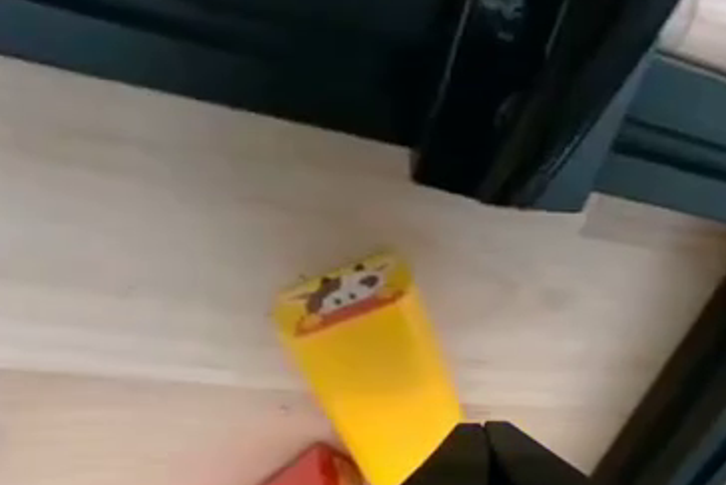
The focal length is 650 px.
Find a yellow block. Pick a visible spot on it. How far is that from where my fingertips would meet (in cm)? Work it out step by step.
Where the fingertips would meet: pixel (488, 444), depth ≈ 10.9 cm
Yellow block: pixel (358, 338), depth ≈ 10.9 cm
Forward = object depth - fingertip depth = 10.9 - 10.9 = 0.0 cm
Right of the fingertips ≈ -2.2 cm
Down from the fingertips ≈ -1.8 cm
Distance = √(forward² + right² + down²) = √(0.0² + (-2.2)² + (-1.8)²) = 2.8 cm
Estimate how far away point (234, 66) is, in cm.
7.3
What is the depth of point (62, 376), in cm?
11.3
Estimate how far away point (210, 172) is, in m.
0.095
